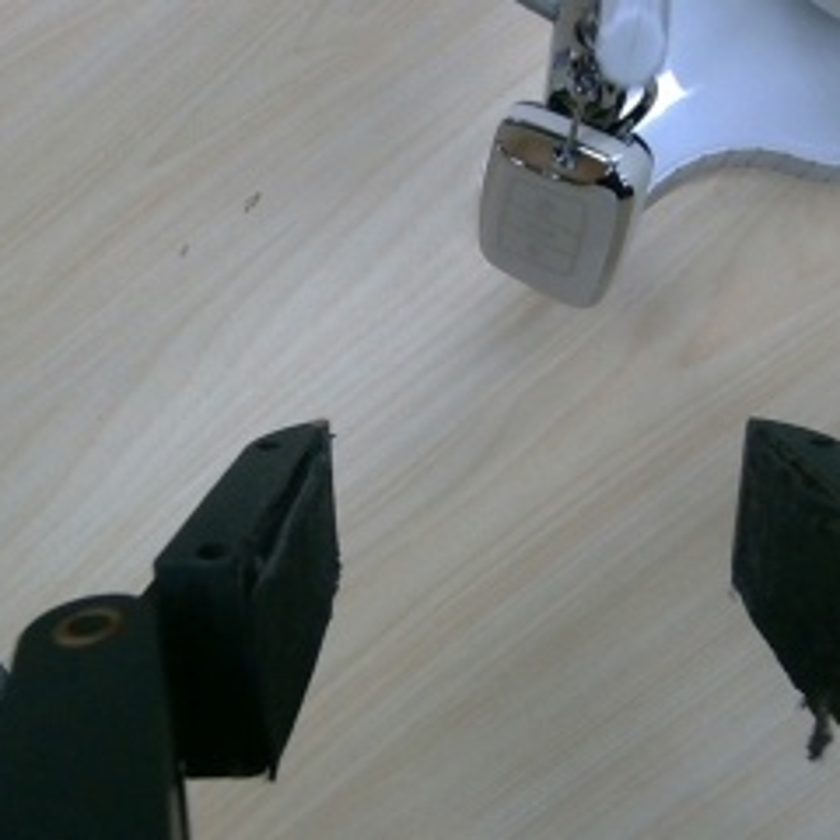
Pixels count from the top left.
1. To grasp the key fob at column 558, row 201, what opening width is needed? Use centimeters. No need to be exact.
roughly 4 cm
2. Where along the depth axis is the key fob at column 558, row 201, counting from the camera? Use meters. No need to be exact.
0.18 m from the camera.
